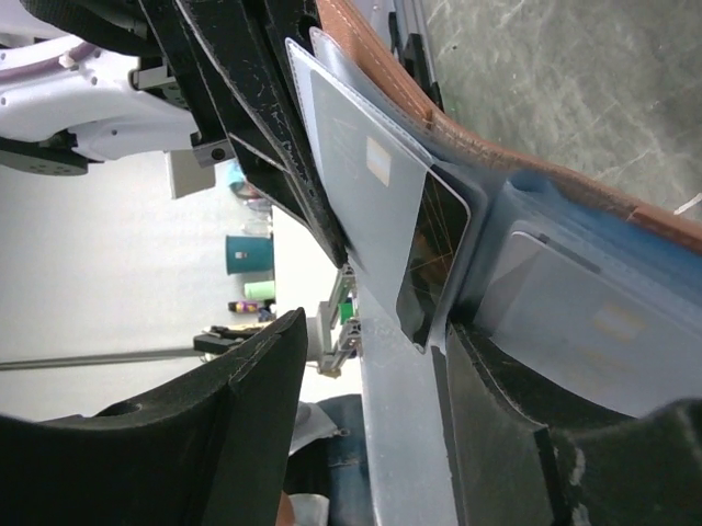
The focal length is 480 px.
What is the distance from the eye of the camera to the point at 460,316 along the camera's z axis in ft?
0.438

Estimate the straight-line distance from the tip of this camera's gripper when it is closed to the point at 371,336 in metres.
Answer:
0.652

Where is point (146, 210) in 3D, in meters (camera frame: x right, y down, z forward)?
(-1.243, -0.319, 3.020)

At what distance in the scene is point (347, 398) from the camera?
120.0 centimetres

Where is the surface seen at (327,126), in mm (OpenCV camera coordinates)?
(-6, -35, 123)

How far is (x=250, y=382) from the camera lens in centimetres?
9.1

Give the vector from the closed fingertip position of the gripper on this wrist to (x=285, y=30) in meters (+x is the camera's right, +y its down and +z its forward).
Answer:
(-0.030, -0.098, 0.015)

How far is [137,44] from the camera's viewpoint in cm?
26.1

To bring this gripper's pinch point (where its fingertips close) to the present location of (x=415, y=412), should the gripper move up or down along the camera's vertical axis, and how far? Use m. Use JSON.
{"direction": "down", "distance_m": 0.156}

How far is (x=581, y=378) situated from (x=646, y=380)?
16 mm

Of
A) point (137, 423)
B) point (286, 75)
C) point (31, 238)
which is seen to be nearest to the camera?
point (137, 423)

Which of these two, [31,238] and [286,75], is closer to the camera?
[286,75]

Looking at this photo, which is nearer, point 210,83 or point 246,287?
point 210,83

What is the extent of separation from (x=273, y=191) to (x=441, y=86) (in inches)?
12.18

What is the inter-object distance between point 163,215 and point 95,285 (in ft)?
1.819

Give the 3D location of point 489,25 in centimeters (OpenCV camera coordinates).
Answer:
(10.5, -17.9, 34.8)

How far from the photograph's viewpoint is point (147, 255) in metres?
2.944

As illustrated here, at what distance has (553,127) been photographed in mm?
271

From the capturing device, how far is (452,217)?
109 mm

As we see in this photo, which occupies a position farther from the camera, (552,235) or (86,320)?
(86,320)

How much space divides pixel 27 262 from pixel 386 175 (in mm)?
3327

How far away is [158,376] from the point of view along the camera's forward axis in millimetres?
2782

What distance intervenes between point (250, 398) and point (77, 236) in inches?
128.55

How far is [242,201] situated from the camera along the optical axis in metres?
3.144

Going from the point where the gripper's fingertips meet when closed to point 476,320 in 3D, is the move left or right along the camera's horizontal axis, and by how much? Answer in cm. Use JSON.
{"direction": "right", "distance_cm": 2.8}

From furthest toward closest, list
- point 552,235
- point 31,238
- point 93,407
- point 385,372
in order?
point 31,238 → point 93,407 → point 385,372 → point 552,235

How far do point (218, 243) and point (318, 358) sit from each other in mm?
2018
